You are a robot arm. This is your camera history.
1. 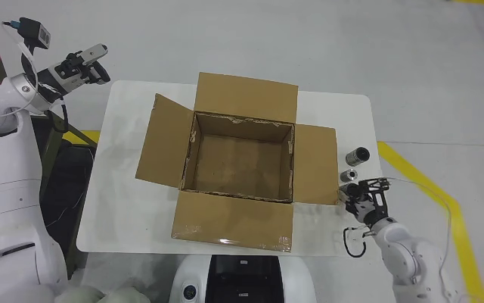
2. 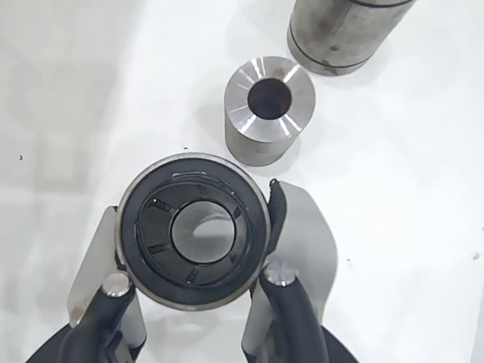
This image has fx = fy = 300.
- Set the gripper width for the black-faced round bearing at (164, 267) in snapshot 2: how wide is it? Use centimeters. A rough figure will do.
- 5 centimetres
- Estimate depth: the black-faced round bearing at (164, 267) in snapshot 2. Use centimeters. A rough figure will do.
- 10 centimetres
